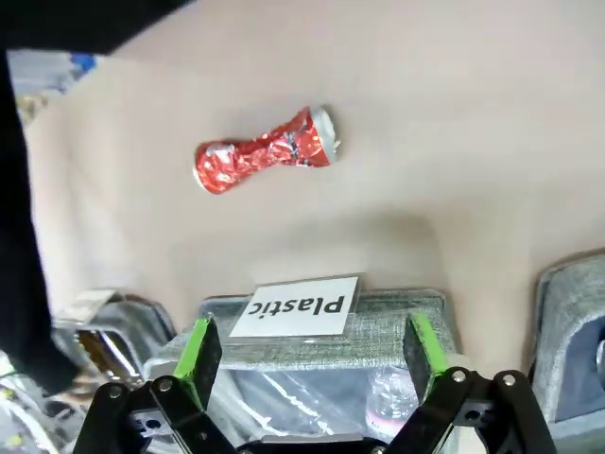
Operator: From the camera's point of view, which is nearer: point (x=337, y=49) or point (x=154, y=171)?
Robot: point (x=337, y=49)
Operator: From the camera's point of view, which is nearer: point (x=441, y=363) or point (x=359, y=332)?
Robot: point (x=441, y=363)
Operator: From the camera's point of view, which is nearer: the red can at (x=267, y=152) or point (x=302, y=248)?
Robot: red can at (x=267, y=152)
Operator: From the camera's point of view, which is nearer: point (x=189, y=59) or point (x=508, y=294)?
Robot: point (x=508, y=294)
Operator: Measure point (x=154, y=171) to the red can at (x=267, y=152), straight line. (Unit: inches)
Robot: 7.3
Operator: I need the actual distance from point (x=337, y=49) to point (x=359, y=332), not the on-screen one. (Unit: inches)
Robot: 9.3
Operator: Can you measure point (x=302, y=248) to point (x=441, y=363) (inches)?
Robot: 9.3
